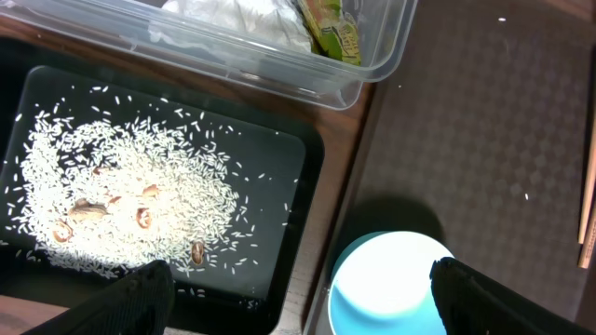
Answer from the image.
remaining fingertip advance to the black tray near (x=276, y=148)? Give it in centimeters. 19.0 cm
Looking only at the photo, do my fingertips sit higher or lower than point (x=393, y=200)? lower
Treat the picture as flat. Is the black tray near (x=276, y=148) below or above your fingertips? above
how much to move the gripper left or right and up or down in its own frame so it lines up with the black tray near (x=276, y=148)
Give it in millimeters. left 22 mm / down 35 mm
